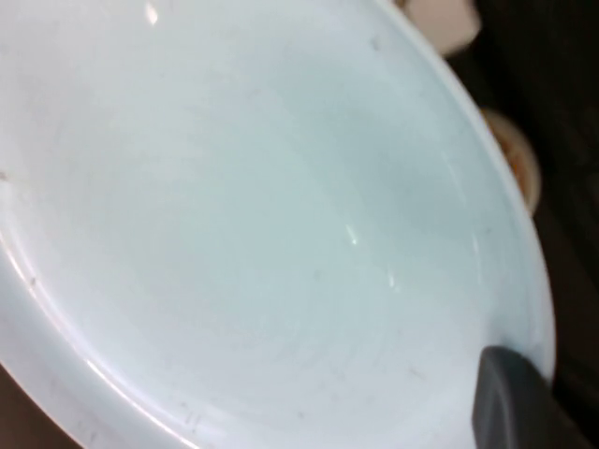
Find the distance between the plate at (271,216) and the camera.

16.4 cm.

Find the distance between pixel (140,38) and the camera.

14.9 cm.

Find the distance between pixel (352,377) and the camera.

17.4 cm.

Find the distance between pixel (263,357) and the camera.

18.8 cm.

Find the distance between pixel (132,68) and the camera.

15.7 cm.

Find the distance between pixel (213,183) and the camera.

16.7 cm.

